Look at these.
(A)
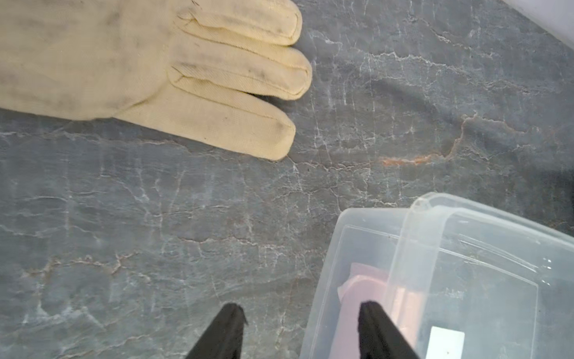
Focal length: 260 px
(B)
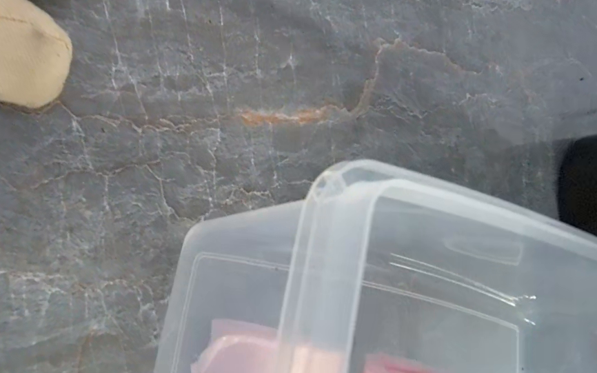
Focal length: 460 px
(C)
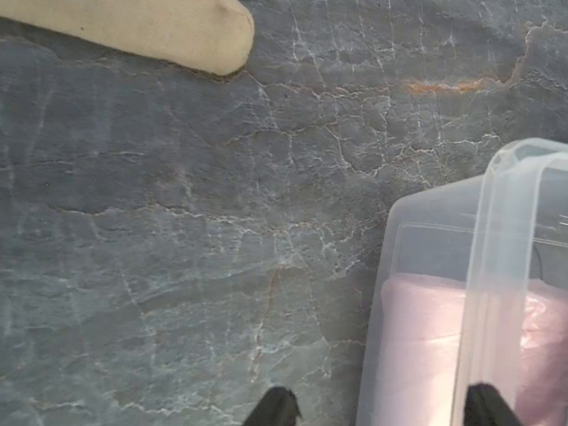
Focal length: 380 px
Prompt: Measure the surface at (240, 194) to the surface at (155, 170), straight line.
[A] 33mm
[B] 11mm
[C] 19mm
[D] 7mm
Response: A

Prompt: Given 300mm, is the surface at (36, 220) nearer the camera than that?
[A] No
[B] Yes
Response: B

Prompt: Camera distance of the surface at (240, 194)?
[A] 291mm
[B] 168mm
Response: B

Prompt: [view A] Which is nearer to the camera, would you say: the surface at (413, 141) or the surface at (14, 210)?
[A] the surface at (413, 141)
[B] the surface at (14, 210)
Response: B

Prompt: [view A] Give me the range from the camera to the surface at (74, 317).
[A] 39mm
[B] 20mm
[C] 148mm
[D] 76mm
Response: C

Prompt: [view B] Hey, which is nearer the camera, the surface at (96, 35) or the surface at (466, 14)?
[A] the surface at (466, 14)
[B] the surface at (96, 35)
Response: B

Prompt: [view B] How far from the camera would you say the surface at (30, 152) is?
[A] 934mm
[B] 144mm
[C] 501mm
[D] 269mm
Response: B

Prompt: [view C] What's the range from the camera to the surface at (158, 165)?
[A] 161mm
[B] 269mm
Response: A

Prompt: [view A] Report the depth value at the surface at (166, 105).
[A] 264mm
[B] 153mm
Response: B

